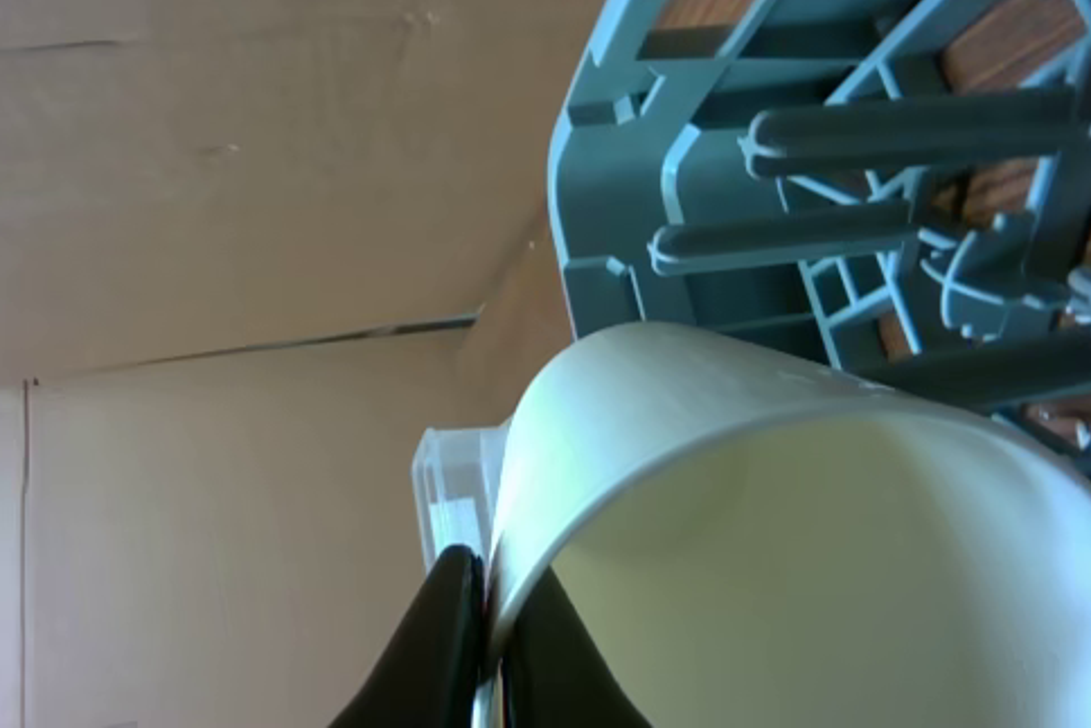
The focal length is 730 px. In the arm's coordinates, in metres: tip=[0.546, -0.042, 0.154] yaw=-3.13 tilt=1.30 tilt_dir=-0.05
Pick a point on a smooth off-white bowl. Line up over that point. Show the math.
Smooth off-white bowl: pixel (837, 557)
Spot straight below the gripper: (947, 502)
Offset right in the picture: about -0.013 m
Offset up in the picture: about -0.021 m
Picture right, in the arm's axes = (cos(yaw), sin(yaw)) = (cos(-3.13), sin(-3.13)) = (-1.000, -0.012)
Picture up, in the arm's axes = (-sin(yaw), cos(yaw)) = (0.012, -1.000)
Move = offset right * picture right + offset up * picture up = -0.013 * (-1.000, -0.012) + (-0.021) * (0.012, -1.000) = (0.013, 0.021) m
Target = tip + move = (0.546, -0.042) + (0.013, 0.021) = (0.559, -0.021) m
Distance to move = sqrt(0.013^2 + 0.021^2) = 0.025 m
Lined up before the move (within 0.02 m)? 0.025 >= 0.02, so no
